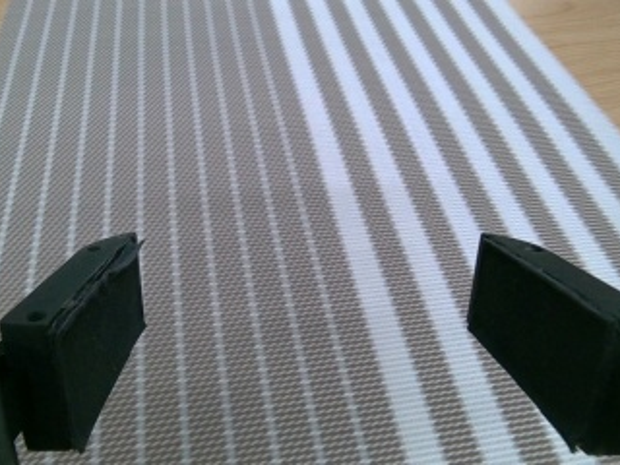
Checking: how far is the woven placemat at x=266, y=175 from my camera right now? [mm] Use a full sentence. The camera sees the woven placemat at x=266, y=175 at a depth of 176 mm.
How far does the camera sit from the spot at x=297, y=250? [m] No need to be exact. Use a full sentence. The depth of the spot at x=297, y=250 is 0.16 m.
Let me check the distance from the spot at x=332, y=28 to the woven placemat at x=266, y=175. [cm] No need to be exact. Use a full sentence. distance from the spot at x=332, y=28 to the woven placemat at x=266, y=175 is roughly 12 cm
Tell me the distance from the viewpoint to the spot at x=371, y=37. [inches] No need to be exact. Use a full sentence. From the viewpoint of this photo, the spot at x=371, y=37 is 9 in away.
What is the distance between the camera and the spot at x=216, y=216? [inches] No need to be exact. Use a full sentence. Along the camera's viewing axis, the spot at x=216, y=216 is 6 in out.
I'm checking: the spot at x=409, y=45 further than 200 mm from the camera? Yes.
